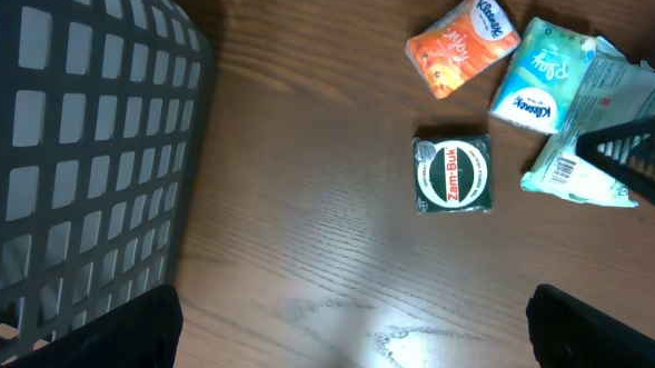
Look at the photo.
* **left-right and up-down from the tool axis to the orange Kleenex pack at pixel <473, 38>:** right 0.091 m, up 0.048 m
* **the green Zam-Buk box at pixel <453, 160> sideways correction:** right 0.083 m
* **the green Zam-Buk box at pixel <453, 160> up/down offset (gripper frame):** down 0.044 m
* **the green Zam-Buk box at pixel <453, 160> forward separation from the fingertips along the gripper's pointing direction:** 0.199 m
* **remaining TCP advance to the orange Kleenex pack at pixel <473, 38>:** 0.216 m
